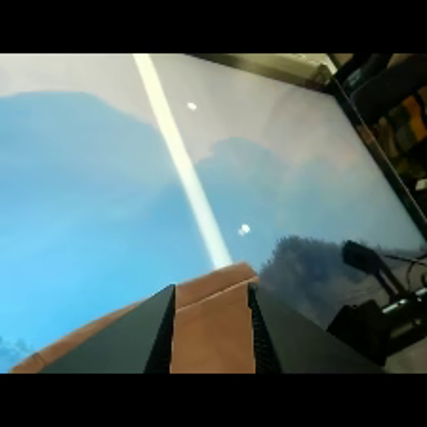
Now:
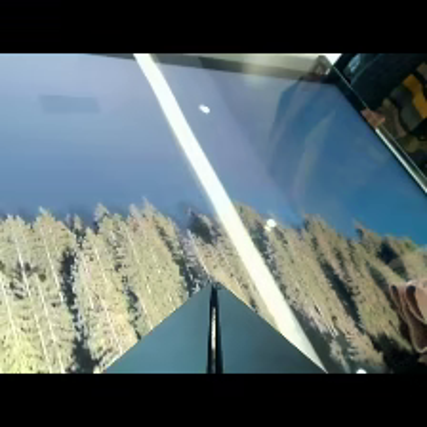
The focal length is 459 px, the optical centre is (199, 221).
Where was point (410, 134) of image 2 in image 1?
[402, 155]
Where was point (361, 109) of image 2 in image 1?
[356, 124]
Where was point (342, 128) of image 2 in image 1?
[335, 140]
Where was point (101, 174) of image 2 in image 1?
[79, 155]
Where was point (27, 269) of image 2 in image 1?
out of view
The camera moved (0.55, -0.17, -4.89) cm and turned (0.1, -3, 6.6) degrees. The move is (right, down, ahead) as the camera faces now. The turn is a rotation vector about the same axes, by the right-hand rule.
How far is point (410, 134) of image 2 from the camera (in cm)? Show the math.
Match in image 1: (402, 155)
Lens distortion: small
Corrected for the turn = (402, 155) rotated by (-0.1, 3, -6.6) degrees = (422, 129)
Parallax in x = 422 − 410 = 12 px
Pixels from centre = 422 − 199 = 223 px
Depth = (focal length × move right − pixels from centre × move ahead) / parallax = (459 × 0.55 − 223 × (-4.89)) / 12 = (252.45 − (-1090.47)) / 12 = 1342.92 / 12 = 111.9 cm
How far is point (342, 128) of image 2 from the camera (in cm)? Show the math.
Match in image 1: (335, 140)
Lens distortion: small
Corrected for the turn = (335, 140) rotated by (-0.1, 3, -6.6) degrees = (351, 123)
Parallax in x = 351 − 342 = 9 px, too small to triangulate
Depth ≈ 105.1 cm
